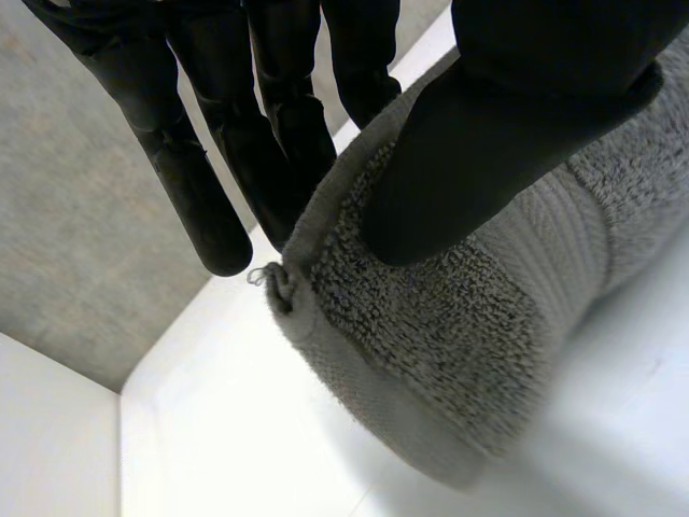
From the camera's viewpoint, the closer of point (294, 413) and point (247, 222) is point (294, 413).
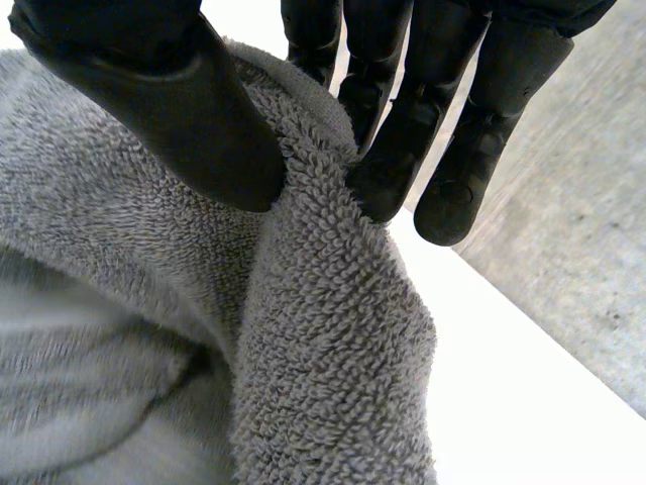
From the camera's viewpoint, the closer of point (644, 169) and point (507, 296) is point (644, 169).
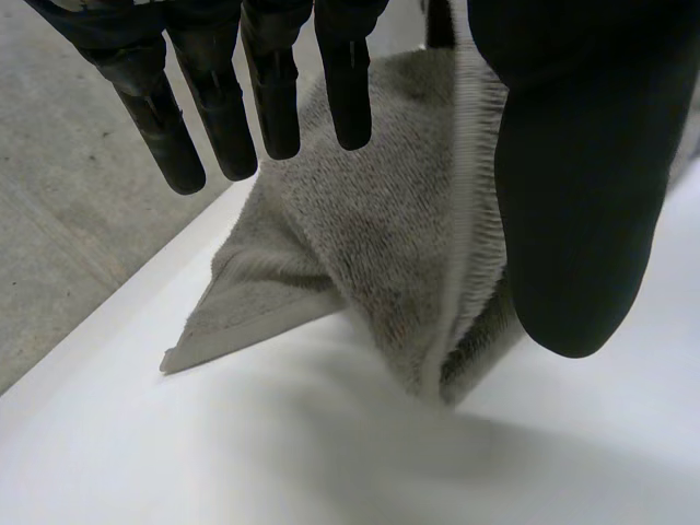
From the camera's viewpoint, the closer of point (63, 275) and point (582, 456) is point (582, 456).
